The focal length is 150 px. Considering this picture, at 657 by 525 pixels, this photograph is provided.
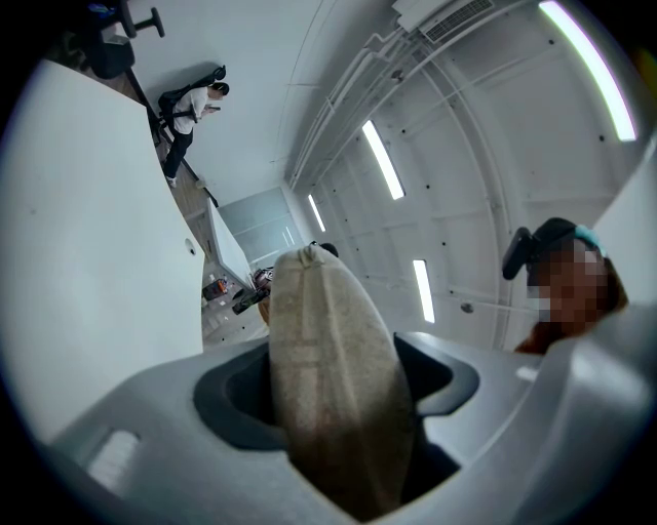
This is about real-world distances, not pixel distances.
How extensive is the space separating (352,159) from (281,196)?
99.06 inches

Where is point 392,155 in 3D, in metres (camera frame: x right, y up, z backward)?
(1.011, 1.829, -2.343)

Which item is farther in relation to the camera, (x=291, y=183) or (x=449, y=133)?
(x=291, y=183)

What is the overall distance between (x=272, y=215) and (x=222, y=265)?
4137 mm

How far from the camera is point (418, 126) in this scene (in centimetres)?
169.6

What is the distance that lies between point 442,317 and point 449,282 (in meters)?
0.898

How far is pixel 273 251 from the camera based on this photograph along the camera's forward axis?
171.30 inches

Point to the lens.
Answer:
[334, 359]

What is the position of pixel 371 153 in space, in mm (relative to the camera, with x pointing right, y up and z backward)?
(718, 2127, -2722)

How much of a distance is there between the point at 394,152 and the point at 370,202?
50.49 inches

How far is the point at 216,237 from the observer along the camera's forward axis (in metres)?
0.773

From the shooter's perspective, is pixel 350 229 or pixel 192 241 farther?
pixel 350 229

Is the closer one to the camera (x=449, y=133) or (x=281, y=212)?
(x=449, y=133)

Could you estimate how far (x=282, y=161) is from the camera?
3.544 meters

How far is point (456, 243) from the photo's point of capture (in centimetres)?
207.0

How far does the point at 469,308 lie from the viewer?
4.821 ft

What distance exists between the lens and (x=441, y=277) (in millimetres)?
2529

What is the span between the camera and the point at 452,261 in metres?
2.241
